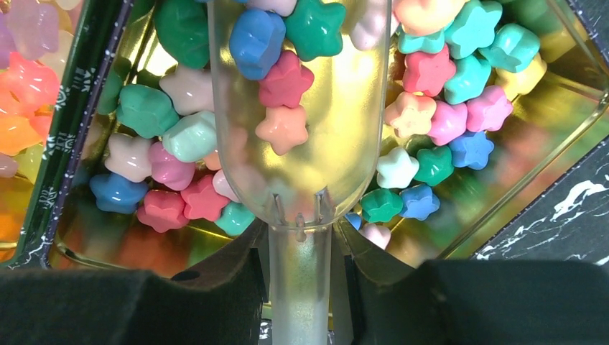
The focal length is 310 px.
distance between the point at (546, 157) and the point at (561, 162) (mm)	7
distance between the point at (274, 30) and the point at (279, 42) (mm)	4
distance between the point at (253, 296) and the point at (434, 134) (mm)	119
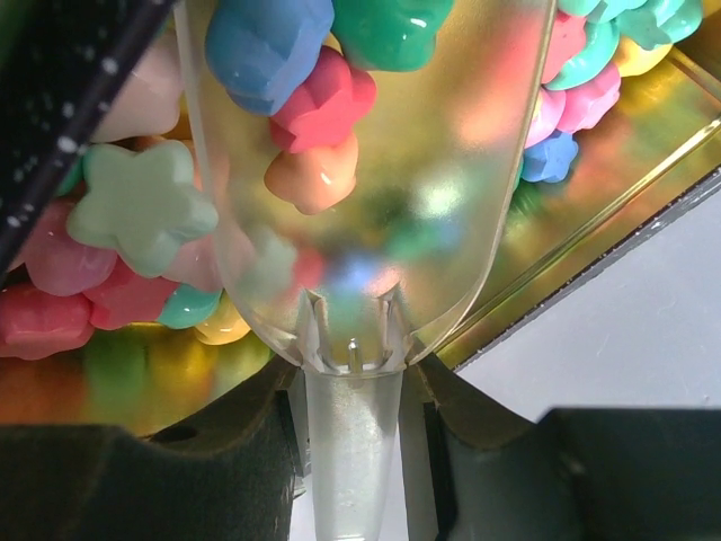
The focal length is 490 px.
distance between the point at (375, 51) and the point at (459, 257) (mm)	51
distance between the point at (571, 343) and the point at (584, 212) (mm)	396
distance between the point at (261, 495) and the point at (237, 222) (mm)	55
